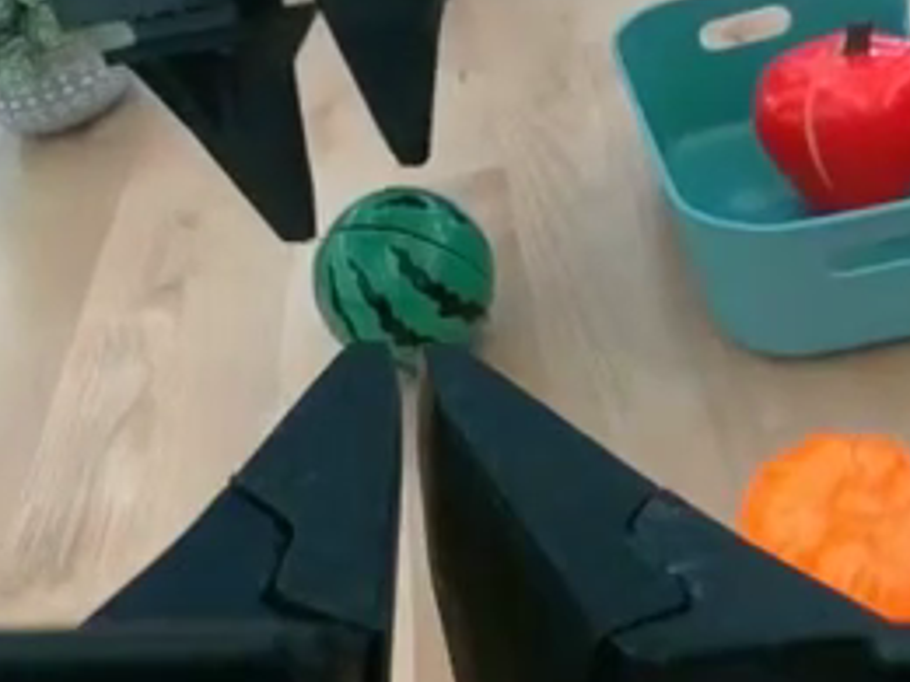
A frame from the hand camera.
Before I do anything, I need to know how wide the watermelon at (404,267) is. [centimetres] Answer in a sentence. The real-world width of the watermelon at (404,267) is close to 5.8 centimetres.
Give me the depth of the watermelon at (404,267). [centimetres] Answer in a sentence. From the viewpoint of this photo, the watermelon at (404,267) is 35.8 centimetres away.
